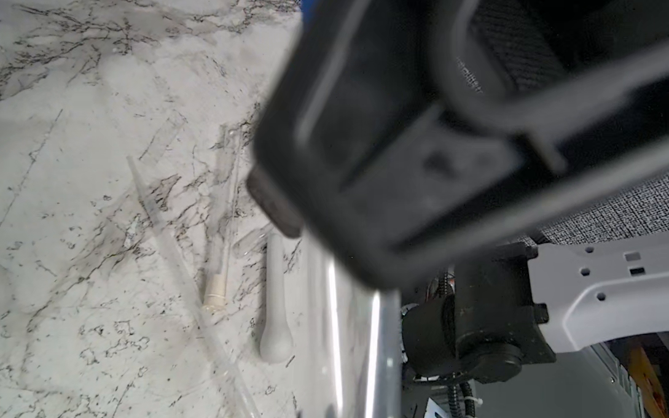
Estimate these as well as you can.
More than 20 cm between the camera and the point at (8, 263)? True or false?
Answer: true
Which is closest to the camera between the point at (555, 315) and the point at (37, 290)? Use a full sentence.
Answer: Of the point at (555, 315) and the point at (37, 290), the camera is closer to the point at (37, 290).
which one closer to camera, the point at (51, 244) or the point at (195, 141)? Use a full sentence.
Answer: Between the point at (51, 244) and the point at (195, 141), the one that comes first in depth is the point at (51, 244).
How far from the camera would you say the point at (293, 302) is in centimeters? No need to be exact. Use a full sentence.
Answer: The depth at the point at (293, 302) is 35 cm.
How far from the camera would you say the point at (2, 43) is in centimeters? No need to be exact. Use a full sentence.
Answer: The picture puts the point at (2, 43) at a depth of 28 cm.
What is the distance between the point at (37, 290) and the point at (2, 43), measured point to point in centimeters? No need to be exact. Use a full sentence.
Answer: Taking depth into account, the point at (37, 290) and the point at (2, 43) are 16 cm apart.
